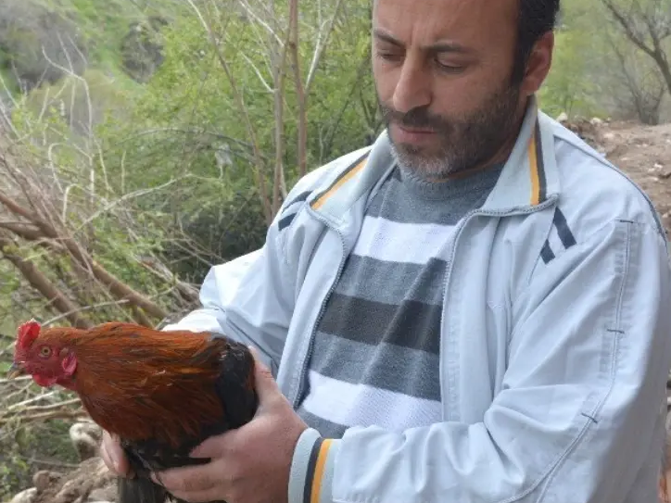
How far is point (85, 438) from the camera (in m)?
4.781
